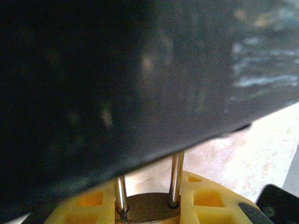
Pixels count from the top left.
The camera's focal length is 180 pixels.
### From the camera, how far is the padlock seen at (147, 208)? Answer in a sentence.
Along the camera's viewing axis, the padlock seen at (147, 208) is 0.081 metres out.

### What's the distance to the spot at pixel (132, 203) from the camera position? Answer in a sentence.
The range from the camera to the spot at pixel (132, 203) is 0.083 metres.

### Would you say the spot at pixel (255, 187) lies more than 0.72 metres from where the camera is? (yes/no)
no

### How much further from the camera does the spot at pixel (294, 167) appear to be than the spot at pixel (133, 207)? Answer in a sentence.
The offset in depth of the spot at pixel (294, 167) relative to the spot at pixel (133, 207) is 0.392 metres.

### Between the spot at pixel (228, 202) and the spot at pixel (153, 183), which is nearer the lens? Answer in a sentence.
Between the spot at pixel (228, 202) and the spot at pixel (153, 183), the nearer to the camera turns out to be the spot at pixel (228, 202).

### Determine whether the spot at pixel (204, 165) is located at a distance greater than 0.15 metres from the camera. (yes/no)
yes

